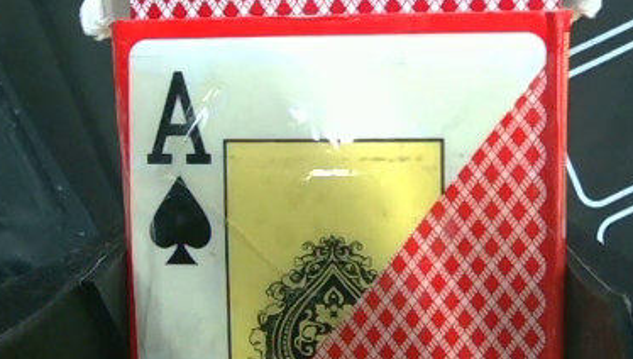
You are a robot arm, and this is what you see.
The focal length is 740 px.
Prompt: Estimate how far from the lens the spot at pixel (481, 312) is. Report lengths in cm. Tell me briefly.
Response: From the lens, the spot at pixel (481, 312) is about 9.9 centimeters away.

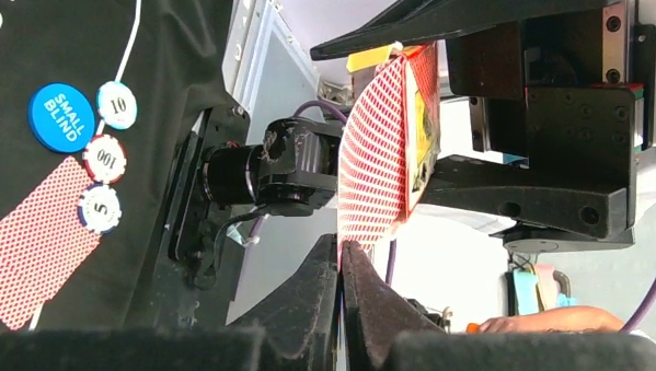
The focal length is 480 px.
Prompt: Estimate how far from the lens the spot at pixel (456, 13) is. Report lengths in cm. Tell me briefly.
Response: From the lens, the spot at pixel (456, 13) is about 18.8 centimeters away.

